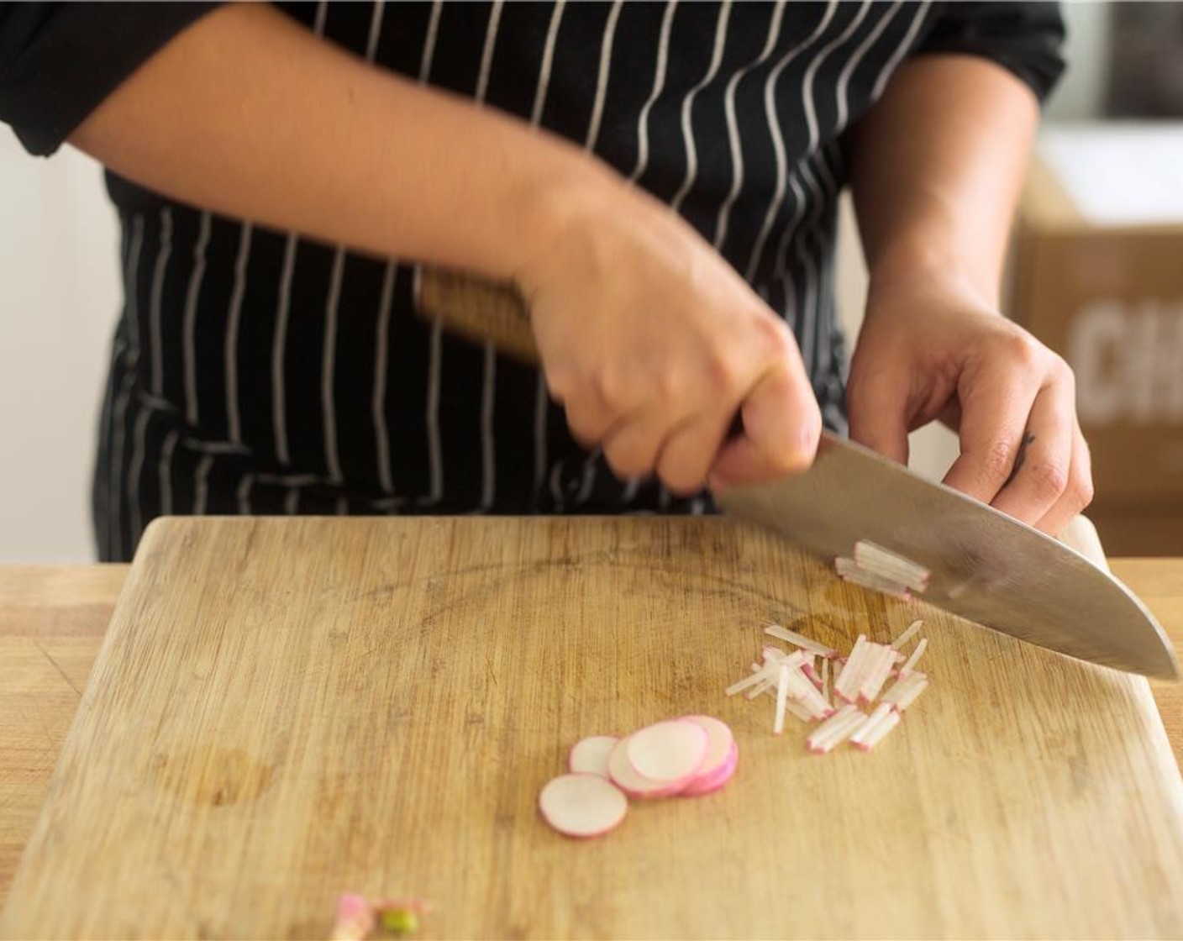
(1) what depth is the knife handle at
Give it in m.
Solution: 0.915
(2) what depth is the point at x=892, y=342 at
Give it in m.
Solution: 0.973
(3) what depth is the radish slice at pixel x=582, y=805 at
Give it in m.
Solution: 0.823
(4) what depth is the point at x=525, y=210 at
Give it in m.
Solution: 0.866
(5) what depth is the point at x=649, y=18 at
Give it in m.
Solution: 0.969
